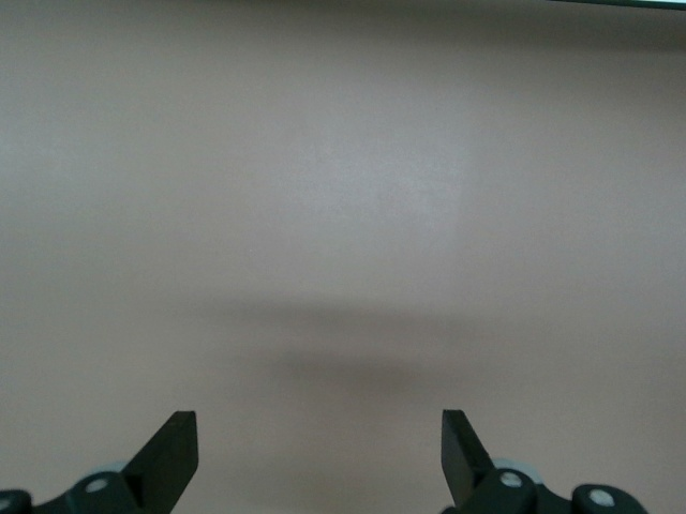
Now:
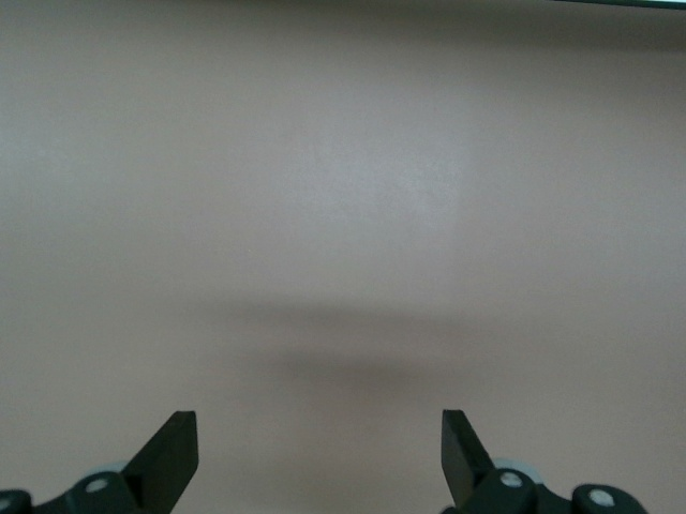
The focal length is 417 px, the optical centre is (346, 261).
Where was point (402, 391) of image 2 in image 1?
[403, 391]
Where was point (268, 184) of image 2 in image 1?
[269, 184]
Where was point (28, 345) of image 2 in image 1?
[28, 344]
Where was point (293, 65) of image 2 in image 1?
[294, 65]
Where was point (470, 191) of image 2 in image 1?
[470, 191]
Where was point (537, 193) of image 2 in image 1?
[538, 193]
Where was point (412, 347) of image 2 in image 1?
[412, 347]
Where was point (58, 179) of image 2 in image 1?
[58, 178]
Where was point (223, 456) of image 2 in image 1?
[223, 456]
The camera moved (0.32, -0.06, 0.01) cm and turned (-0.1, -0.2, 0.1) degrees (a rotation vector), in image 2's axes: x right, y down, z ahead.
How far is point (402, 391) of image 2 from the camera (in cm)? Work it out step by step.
Match in image 1: (403, 391)
Lens distortion: small
Without the rotation = (403, 391) rotated by (0.1, 0.2, -0.1) degrees = (405, 390)
Shift in x = 405 - 402 = 3 px, too small to triangulate
Estimated depth ~ 56.4 cm
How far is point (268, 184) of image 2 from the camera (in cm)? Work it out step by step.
Match in image 1: (269, 184)
Lens distortion: small
Without the rotation = (269, 184) rotated by (0.1, 0.2, -0.1) degrees = (270, 183)
Shift in x = 270 - 268 = 2 px, too small to triangulate
Estimated depth ~ 54.9 cm
